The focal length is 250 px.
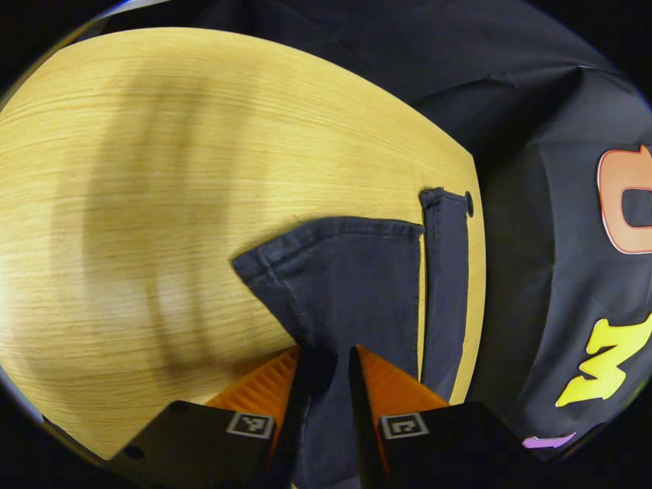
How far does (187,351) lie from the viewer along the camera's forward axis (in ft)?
0.300

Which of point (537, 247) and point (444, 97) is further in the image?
point (444, 97)

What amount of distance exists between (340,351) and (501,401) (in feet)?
2.321

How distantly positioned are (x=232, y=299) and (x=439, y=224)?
0.701 ft

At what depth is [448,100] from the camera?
477 millimetres

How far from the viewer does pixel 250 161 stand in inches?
4.63

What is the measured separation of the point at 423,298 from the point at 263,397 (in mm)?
189

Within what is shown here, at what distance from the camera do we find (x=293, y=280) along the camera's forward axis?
0.127m

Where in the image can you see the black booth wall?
[535, 109]

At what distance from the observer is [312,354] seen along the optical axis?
4.88 inches

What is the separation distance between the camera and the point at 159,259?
88mm

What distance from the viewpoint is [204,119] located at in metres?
0.099

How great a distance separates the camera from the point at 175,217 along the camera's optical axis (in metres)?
0.093

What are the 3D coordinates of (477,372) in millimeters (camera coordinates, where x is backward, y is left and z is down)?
(-501, -418, 398)

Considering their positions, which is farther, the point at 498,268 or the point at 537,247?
the point at 498,268

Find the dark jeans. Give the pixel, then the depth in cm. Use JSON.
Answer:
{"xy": [350, 279], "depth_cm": 15.5}

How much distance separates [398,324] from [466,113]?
0.607 metres

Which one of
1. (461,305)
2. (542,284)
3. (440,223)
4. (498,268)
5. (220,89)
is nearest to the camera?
(220,89)

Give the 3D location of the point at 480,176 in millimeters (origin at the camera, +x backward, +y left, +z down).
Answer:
(-481, -362, -188)

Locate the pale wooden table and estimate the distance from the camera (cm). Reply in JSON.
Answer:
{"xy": [150, 163], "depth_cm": 8.3}
